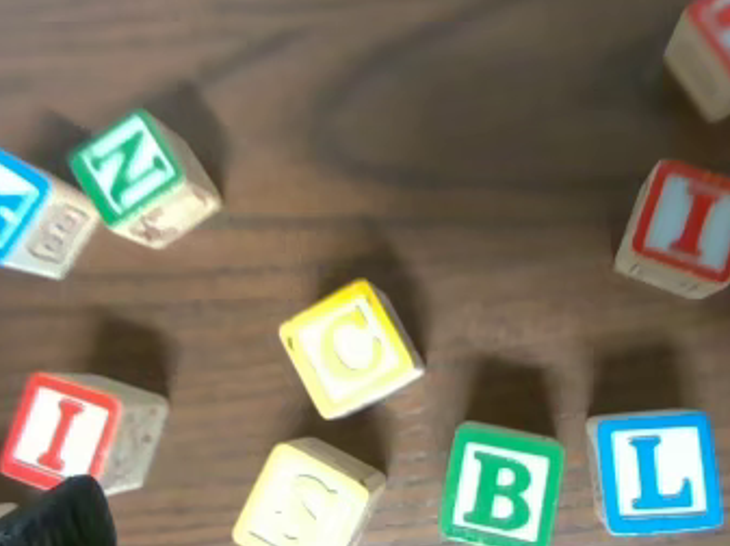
Edge to edge, how wide is the yellow cube at <347, 341>? A rough figure will do.
=> 31mm
What's the distance to the yellow cube at <347, 341> from the camera position? A rough figure will do.
=> 201mm
